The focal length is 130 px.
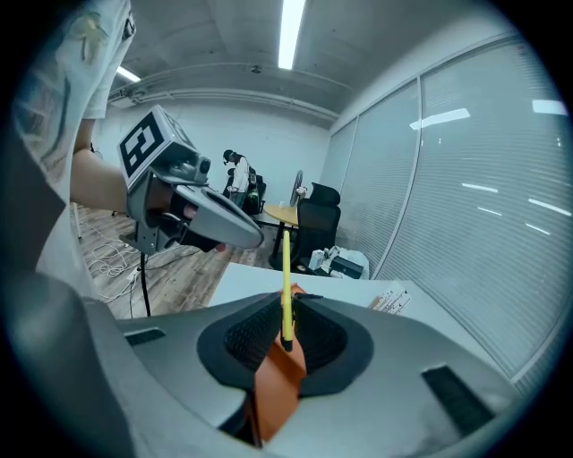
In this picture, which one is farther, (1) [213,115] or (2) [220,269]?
(1) [213,115]

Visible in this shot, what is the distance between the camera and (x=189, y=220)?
114mm

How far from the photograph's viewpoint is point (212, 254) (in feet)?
5.456

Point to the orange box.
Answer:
(276,383)

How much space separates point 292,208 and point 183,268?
5.324 feet

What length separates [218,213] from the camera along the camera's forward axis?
0.116 meters

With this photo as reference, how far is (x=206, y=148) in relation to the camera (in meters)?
2.643

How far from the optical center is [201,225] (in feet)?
0.371

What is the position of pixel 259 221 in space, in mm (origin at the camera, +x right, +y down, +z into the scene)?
(-669, -111, 3272)

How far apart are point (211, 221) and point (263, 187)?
295.9 centimetres

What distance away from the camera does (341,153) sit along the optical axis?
1.988 metres

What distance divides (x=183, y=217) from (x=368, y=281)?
0.714 metres

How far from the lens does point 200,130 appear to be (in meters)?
2.509

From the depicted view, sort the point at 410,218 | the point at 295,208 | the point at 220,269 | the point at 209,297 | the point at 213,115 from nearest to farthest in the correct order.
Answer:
the point at 410,218, the point at 209,297, the point at 220,269, the point at 295,208, the point at 213,115

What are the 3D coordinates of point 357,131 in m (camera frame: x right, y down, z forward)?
(1.007, -1.329, 1.543)

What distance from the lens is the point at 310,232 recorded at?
1.105 metres

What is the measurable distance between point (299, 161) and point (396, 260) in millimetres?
2705

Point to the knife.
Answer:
[285, 276]
